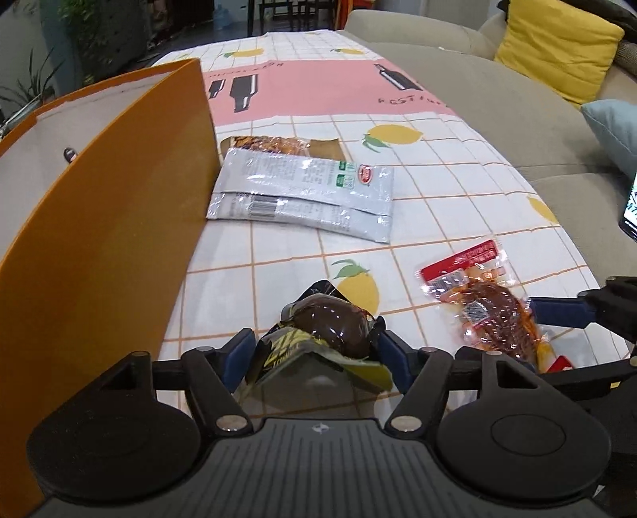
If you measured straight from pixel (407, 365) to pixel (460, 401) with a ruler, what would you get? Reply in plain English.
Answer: Pixel (407, 365) and pixel (460, 401) sit about 70 mm from each other.
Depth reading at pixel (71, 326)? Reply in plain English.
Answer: From the viewpoint of this photo, pixel (71, 326) is 81 mm away.
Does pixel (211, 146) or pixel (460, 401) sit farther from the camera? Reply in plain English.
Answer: Comparing pixel (211, 146) with pixel (460, 401), the object at greater depth is pixel (211, 146).
